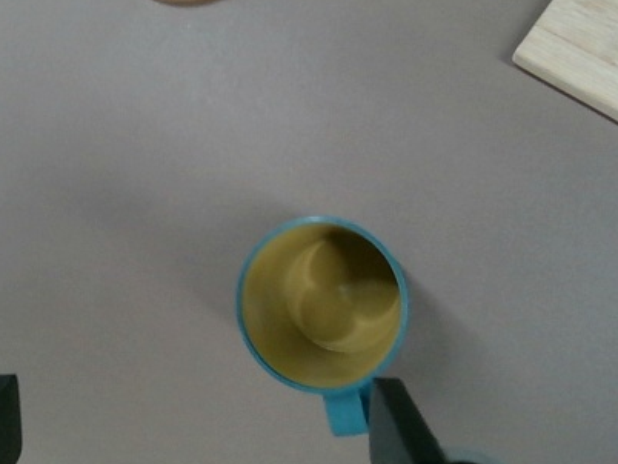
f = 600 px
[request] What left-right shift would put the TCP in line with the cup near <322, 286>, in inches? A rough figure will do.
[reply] Maybe 3 in to the right.
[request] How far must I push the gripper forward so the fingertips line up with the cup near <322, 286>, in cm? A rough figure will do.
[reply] The cup near <322, 286>: 21 cm.
